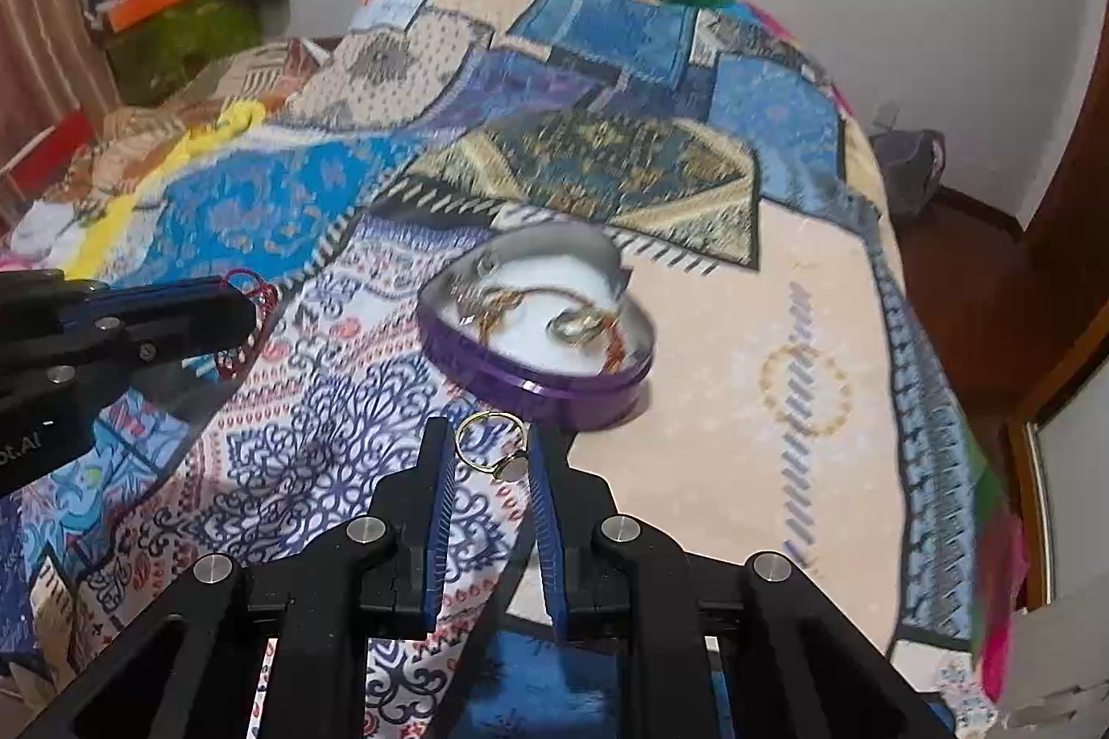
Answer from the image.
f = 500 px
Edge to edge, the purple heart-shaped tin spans 9 centimetres.
